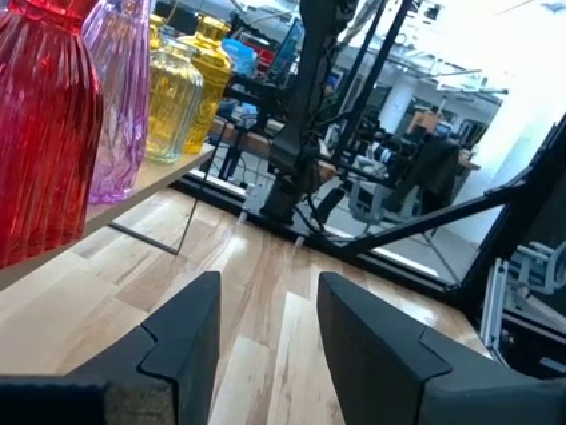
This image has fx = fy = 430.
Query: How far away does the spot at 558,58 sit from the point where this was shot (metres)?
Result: 4.171 metres
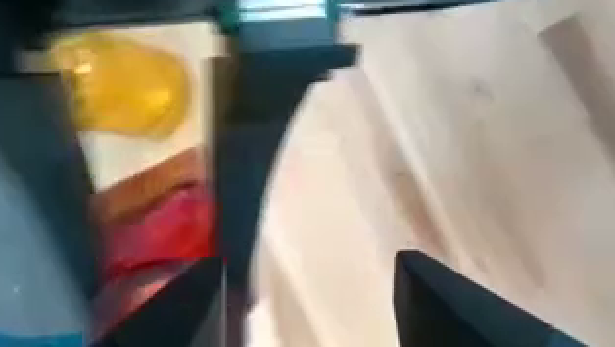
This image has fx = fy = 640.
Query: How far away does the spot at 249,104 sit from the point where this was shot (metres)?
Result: 0.142 metres
